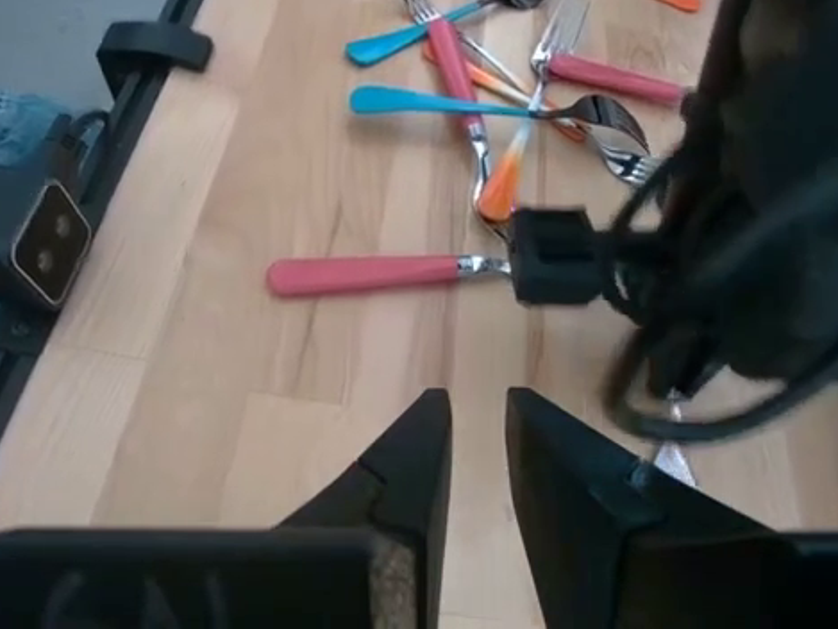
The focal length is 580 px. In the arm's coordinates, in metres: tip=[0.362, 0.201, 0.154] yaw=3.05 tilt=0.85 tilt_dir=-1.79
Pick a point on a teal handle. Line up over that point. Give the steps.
Teal handle: at (370, 49)
Spot straight below the gripper: (393, 518)
Gap right in the picture: about -0.023 m
Gap up in the picture: about 0.278 m
Picture right, in the arm's axes = (cos(yaw), sin(yaw)) = (cos(3.05), sin(3.05)) = (-0.996, 0.091)
Picture up, in the arm's axes = (-sin(yaw), cos(yaw)) = (-0.091, -0.996)
Move = gap right * picture right + gap up * picture up = -0.023 * (-0.996, 0.091) + 0.278 * (-0.091, -0.996) = (-0.002, -0.279) m
Goal = tip + move = (0.362, 0.201) + (-0.002, -0.279) = (0.360, -0.078) m
Length of the move = sqrt((-0.002)^2 + (-0.279)^2) = 0.279 m
Already lined up (within 0.02 m)? 0.279 >= 0.02, so no
